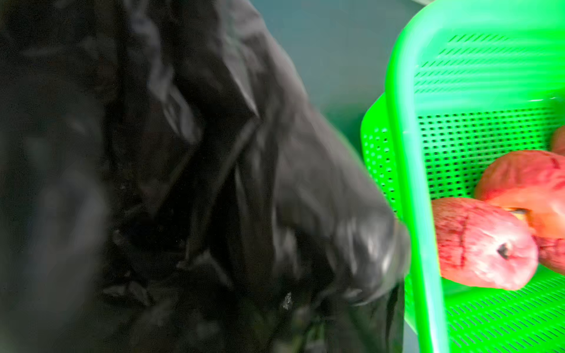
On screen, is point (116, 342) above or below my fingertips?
below
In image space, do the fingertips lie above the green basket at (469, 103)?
no
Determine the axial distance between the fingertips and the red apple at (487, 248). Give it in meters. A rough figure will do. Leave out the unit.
0.04
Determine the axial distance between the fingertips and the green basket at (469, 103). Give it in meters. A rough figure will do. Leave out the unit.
0.16
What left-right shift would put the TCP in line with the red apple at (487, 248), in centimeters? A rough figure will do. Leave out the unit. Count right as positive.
15
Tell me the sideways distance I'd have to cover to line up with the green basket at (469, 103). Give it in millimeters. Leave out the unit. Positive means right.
210
